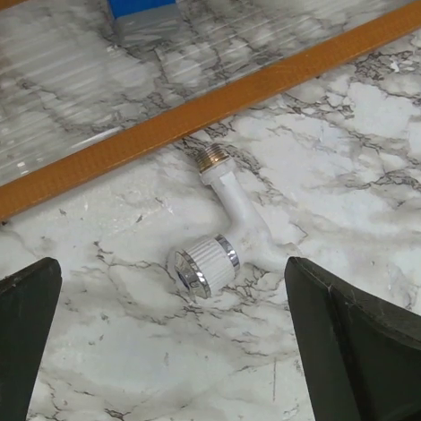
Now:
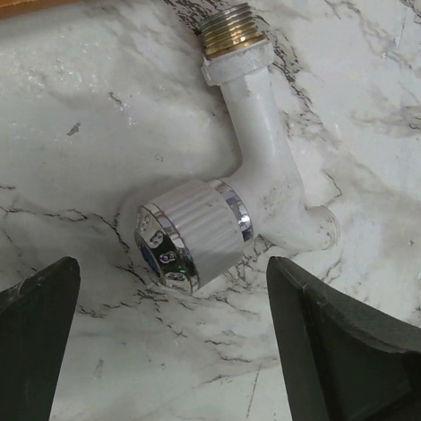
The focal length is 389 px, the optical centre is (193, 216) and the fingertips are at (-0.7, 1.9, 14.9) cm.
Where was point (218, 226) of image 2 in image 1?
[217, 258]
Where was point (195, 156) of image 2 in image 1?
[206, 224]
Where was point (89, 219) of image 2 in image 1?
[151, 266]
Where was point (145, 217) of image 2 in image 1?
[177, 256]
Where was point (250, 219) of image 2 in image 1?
[235, 252]
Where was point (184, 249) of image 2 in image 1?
[198, 269]
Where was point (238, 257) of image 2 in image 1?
[237, 278]
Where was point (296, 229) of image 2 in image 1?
[268, 256]
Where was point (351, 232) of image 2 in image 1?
[321, 259]
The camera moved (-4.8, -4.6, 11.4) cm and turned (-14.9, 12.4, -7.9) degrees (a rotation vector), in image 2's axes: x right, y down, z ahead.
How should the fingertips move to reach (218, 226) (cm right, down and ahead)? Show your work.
Match in image 1: (217, 258)
Lens distortion: small
Without the rotation = (217, 258) rotated by (14.9, -12.4, 7.9) degrees = (133, 153)
Disparity in x = 133 - 218 = -85 px
Pixels from centre = 133 - 193 = -60 px
Depth = (focal length * move right - pixels from centre * move ahead) / disparity = (389 * (-4.8) - (-60) * 11.4) / (-85) = (-1867.2 - (-684)) / (-85) = -1183.2 / (-85) = 13.9 cm
Right of the camera = (x - centre x) * depth / focal length = (218 - 193) * 13.9 / 389 = 0.9 cm
Down from the camera = (y - centre y) * depth / focal length = (226 - 216) * 13.9 / 389 = 0.4 cm
From the fingertips = (right, down, depth) - fingertips = (0.9, 0.4, 13.9) - (-0.7, 1.9, 14.9) = (1.6, -1.5, -1.0) cm
Between the fingers? maybe
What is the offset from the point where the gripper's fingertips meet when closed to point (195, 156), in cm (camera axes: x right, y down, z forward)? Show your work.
Match in image 1: (206, 224)
Lens distortion: small
Without the rotation = (206, 224) rotated by (14.9, -12.4, 7.9) degrees = (126, 116)
Disparity in x = 126 - 195 = -69 px
Pixels from centre = 126 - 193 = -67 px
Depth = (focal length * move right - pixels from centre * move ahead) / disparity = (389 * (-4.8) - (-67) * 11.4) / (-69) = (-1867.2 - (-763.8)) / (-69) = -1103.4 / (-69) = 16.0 cm
Right of the camera = (x - centre x) * depth / focal length = (195 - 193) * 16.0 / 389 = 0.1 cm
Down from the camera = (y - centre y) * depth / focal length = (156 - 216) * 16.0 / 389 = -2.5 cm
From the fingertips = (right, down, depth) - fingertips = (0.1, -2.5, 16.0) - (-0.7, 1.9, 14.9) = (0.8, -4.4, 1.1) cm
Between the fingers? no
